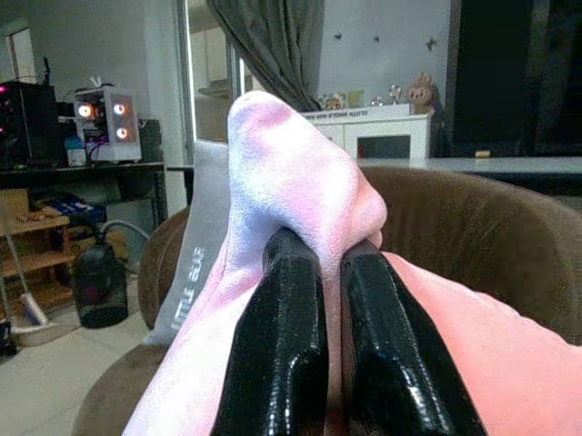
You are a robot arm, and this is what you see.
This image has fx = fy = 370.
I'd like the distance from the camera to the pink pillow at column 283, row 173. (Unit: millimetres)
around 95 millimetres

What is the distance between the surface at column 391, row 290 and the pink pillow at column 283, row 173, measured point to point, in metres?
around 0.042 metres

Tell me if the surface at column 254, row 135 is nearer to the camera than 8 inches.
yes

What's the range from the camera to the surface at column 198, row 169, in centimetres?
around 73.3 centimetres

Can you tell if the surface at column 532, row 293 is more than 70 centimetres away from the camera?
no

